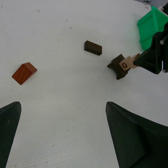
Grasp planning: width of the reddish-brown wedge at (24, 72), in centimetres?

3.3 cm

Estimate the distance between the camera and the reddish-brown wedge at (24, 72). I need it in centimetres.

33.1 cm

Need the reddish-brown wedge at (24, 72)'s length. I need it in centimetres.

5.5 cm

